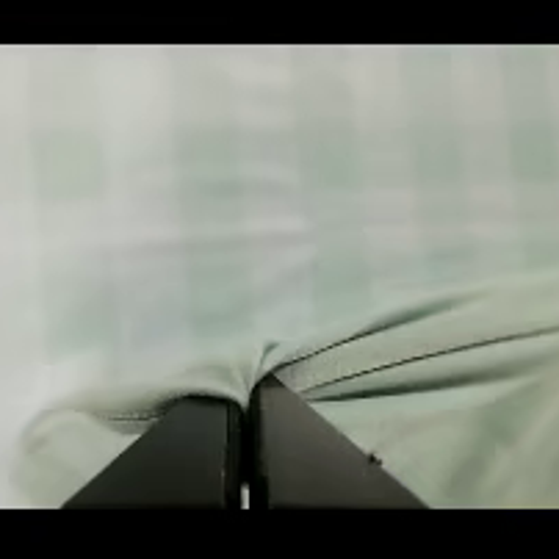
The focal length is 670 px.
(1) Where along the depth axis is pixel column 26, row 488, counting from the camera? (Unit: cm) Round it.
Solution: 32 centimetres.
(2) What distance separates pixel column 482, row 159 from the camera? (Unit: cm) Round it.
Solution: 44 centimetres.
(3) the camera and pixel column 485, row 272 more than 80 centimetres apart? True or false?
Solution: False.
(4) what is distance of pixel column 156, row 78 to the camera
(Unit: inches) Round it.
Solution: 15 inches.
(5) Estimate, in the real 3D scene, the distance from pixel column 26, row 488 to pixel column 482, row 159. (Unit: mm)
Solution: 337 millimetres.
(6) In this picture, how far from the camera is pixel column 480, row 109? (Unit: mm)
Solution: 445 millimetres.
